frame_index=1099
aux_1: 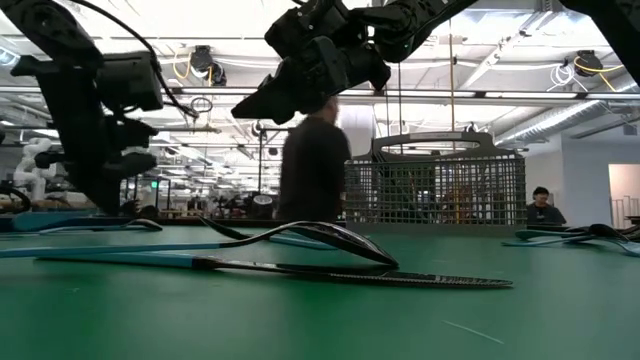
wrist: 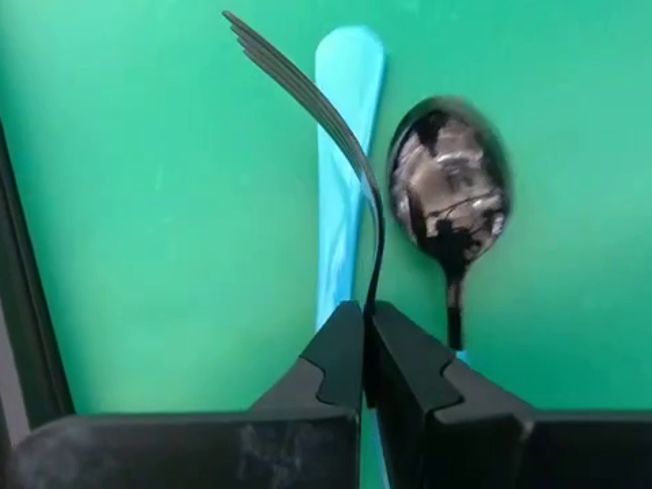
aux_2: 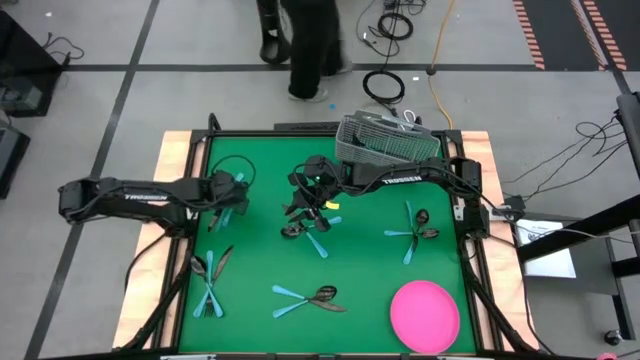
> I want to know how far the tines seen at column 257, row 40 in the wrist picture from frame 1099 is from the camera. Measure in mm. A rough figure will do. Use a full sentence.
The z-distance from the camera to the tines seen at column 257, row 40 in the wrist picture from frame 1099 is 144 millimeters.
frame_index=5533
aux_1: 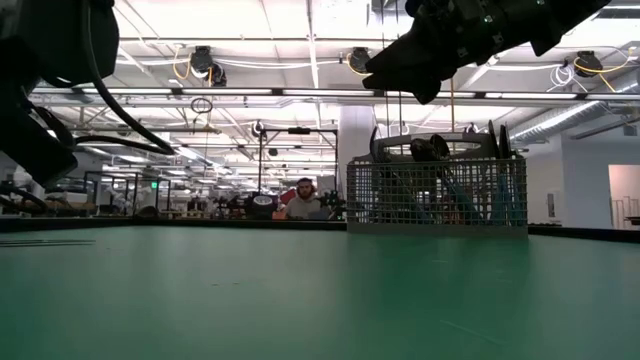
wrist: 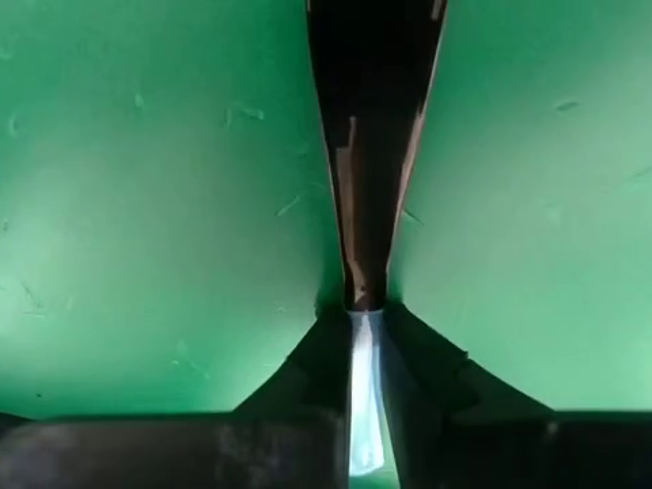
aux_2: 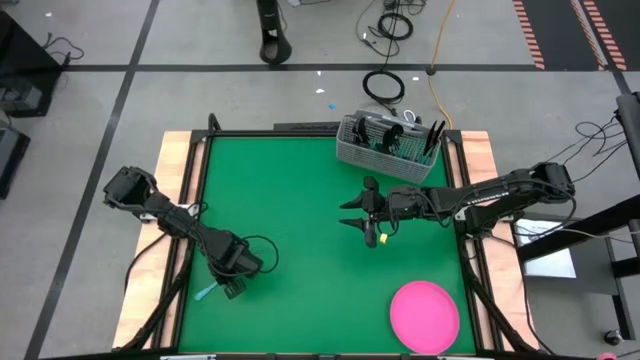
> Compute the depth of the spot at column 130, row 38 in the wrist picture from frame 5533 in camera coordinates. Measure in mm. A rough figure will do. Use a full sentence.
Relative to the camera, the spot at column 130, row 38 in the wrist picture from frame 5533 sits at a depth of 62 millimeters.
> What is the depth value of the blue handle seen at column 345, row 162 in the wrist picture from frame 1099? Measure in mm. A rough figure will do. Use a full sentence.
The blue handle seen at column 345, row 162 in the wrist picture from frame 1099 has a depth from the camera of 132 millimeters.
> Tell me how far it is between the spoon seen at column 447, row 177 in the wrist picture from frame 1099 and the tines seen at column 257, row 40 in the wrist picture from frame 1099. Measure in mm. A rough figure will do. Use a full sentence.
Going straight from the spoon seen at column 447, row 177 in the wrist picture from frame 1099 to the tines seen at column 257, row 40 in the wrist picture from frame 1099 covers 78 millimeters.
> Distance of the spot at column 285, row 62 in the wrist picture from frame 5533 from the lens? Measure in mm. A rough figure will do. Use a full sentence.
From where the picture was taken, the spot at column 285, row 62 in the wrist picture from frame 5533 is about 63 millimeters away.
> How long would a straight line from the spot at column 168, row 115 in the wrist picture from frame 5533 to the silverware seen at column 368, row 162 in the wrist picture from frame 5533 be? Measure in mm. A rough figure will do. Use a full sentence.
A straight line from the spot at column 168, row 115 in the wrist picture from frame 5533 to the silverware seen at column 368, row 162 in the wrist picture from frame 5533 would be 32 millimeters long.
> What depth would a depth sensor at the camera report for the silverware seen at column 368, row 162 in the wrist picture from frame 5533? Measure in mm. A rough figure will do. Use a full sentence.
Seen from the camera, the silverware seen at column 368, row 162 in the wrist picture from frame 5533 lies at a depth of 74 millimeters.
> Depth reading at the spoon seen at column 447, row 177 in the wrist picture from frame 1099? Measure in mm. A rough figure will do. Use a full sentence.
Measured from the camera, the spoon seen at column 447, row 177 in the wrist picture from frame 1099 is 121 millimeters away.
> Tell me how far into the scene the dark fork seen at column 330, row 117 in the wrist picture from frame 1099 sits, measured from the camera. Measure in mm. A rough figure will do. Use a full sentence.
The camera is separated from the dark fork seen at column 330, row 117 in the wrist picture from frame 1099 by 132 millimeters.
